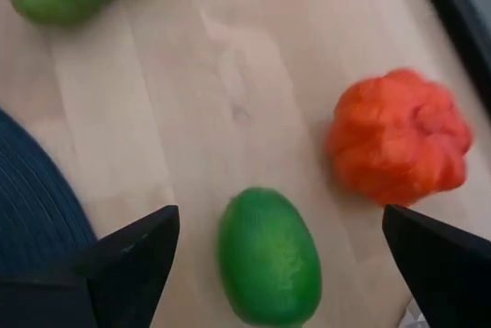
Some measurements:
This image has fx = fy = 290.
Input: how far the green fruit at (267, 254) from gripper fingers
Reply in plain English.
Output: Right now, the green fruit at (267, 254) is 0.021 meters from the gripper tips.
